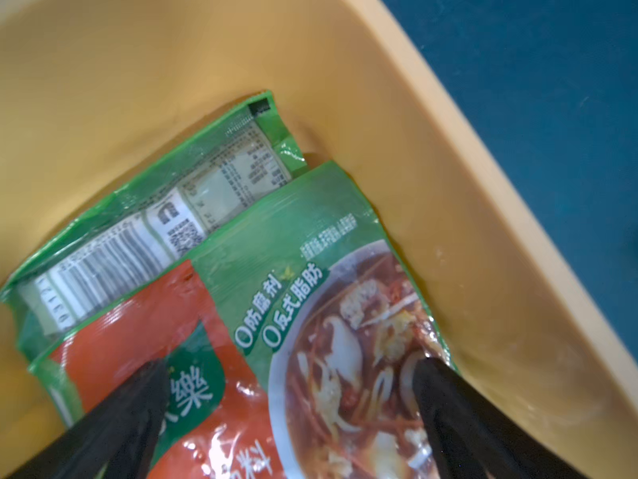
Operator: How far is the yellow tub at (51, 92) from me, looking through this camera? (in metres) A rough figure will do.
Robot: 0.07 m
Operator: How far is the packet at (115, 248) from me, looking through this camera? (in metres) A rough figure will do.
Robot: 0.09 m
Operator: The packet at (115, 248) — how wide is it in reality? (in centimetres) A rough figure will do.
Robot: 3 cm
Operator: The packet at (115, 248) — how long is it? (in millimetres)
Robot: 114 mm
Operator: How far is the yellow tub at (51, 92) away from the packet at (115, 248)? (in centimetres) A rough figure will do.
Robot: 5 cm
